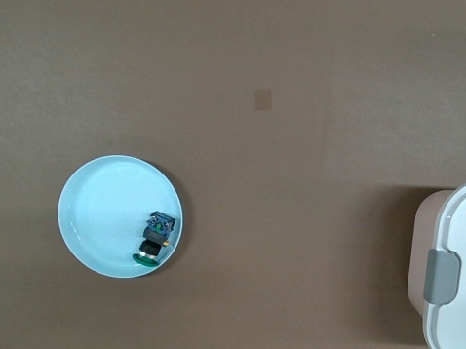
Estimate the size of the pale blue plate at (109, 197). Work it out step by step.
Physical size ≈ 18.4 cm
Edge pixels: (58, 216), (181, 216)
Apparent size = 181 − 58 = 123 px
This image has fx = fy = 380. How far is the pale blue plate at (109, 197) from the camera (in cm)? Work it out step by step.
Distance from the camera = focal length × physical size / apparent size = 380 × 18.4 / 123 = 56.8 cm
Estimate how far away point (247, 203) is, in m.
0.578
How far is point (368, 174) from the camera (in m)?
0.574
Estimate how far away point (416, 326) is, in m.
0.609
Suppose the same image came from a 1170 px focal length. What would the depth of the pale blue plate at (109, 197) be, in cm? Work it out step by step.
Distance from the camera = focal length × physical size / apparent size = 1170 × 18.4 / 123 = 175.0 cm
